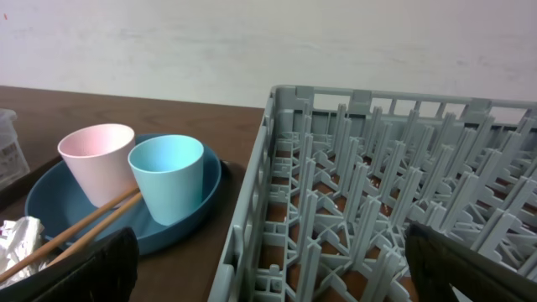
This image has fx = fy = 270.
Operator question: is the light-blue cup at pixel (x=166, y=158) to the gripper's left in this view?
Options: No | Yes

Yes

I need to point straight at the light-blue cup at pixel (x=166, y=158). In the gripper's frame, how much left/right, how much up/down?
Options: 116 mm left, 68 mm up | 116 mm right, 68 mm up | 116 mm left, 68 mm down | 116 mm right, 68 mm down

116 mm left, 68 mm down

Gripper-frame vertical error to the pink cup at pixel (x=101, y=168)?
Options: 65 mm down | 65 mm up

65 mm down

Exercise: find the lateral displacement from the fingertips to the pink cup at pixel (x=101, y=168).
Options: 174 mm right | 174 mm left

174 mm left

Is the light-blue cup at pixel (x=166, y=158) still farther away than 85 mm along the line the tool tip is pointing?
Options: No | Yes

Yes

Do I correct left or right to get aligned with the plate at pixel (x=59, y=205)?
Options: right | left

left

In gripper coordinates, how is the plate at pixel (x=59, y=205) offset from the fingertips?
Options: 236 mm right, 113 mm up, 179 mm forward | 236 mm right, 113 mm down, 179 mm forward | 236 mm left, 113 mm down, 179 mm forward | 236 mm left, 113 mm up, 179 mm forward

236 mm left, 113 mm down, 179 mm forward

